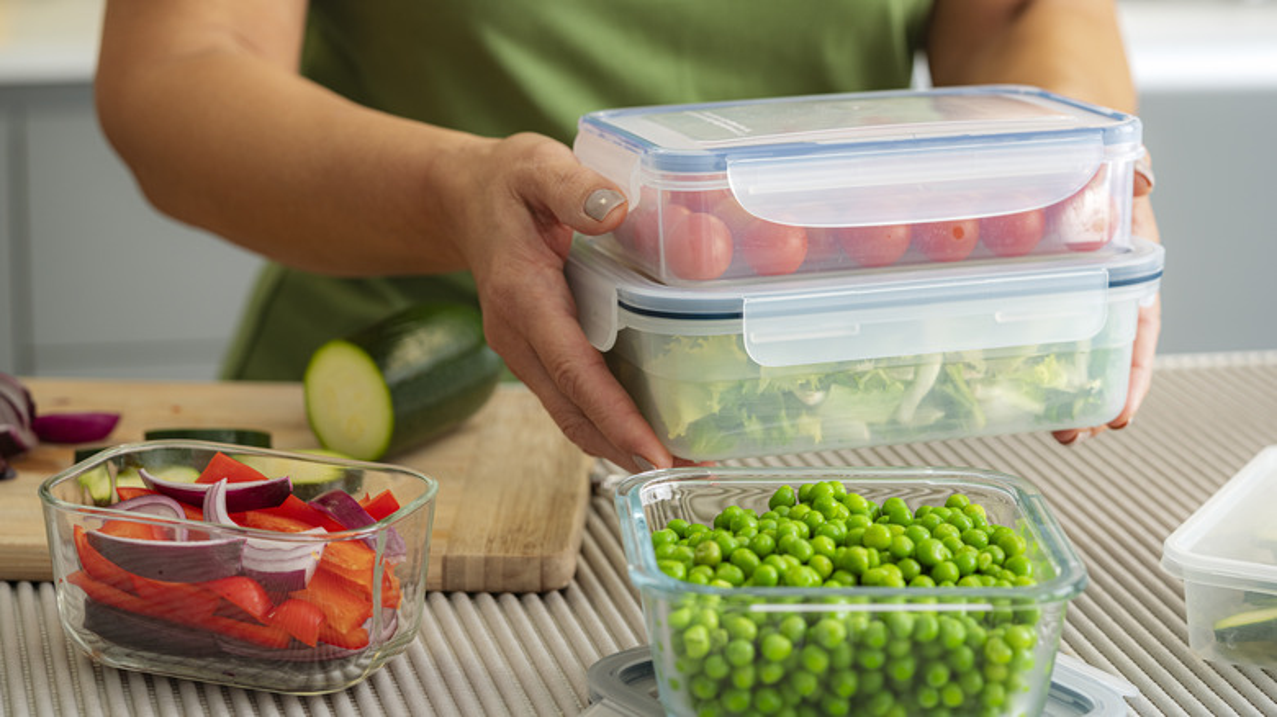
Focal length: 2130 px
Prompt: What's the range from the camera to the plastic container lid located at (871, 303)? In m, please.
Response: Around 0.706 m

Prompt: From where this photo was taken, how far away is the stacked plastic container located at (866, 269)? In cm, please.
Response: Around 71.8 cm

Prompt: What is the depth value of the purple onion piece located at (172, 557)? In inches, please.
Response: Around 26.0 in

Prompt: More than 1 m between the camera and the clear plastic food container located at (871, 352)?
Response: No

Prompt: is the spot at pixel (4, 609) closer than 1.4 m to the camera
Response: Yes

